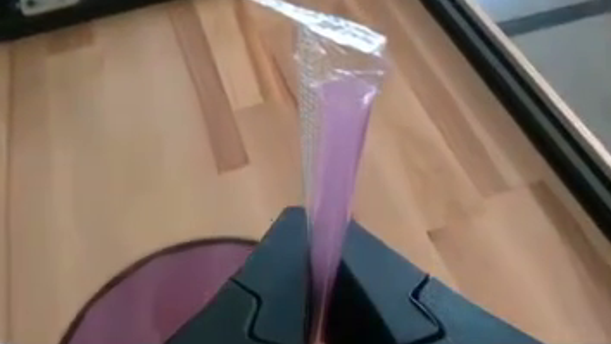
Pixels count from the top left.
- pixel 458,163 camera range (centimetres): 38
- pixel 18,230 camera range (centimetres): 36
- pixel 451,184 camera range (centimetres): 37
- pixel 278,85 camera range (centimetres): 43
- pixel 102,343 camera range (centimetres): 16
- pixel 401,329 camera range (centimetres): 7
